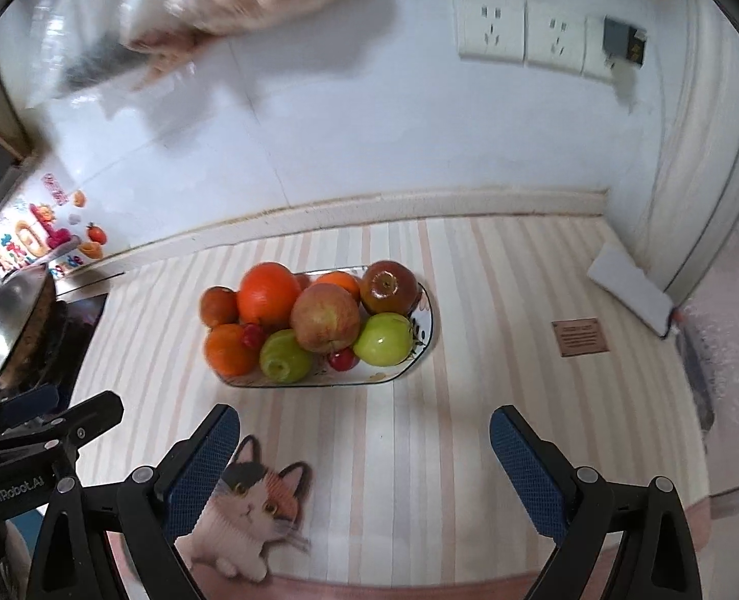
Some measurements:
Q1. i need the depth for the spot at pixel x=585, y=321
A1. 335 millimetres

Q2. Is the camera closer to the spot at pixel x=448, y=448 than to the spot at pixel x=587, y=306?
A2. yes

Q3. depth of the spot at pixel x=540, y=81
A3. 298 millimetres

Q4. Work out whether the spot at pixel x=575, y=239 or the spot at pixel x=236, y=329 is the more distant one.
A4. the spot at pixel x=575, y=239

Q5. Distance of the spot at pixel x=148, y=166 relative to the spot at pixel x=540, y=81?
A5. 590 millimetres

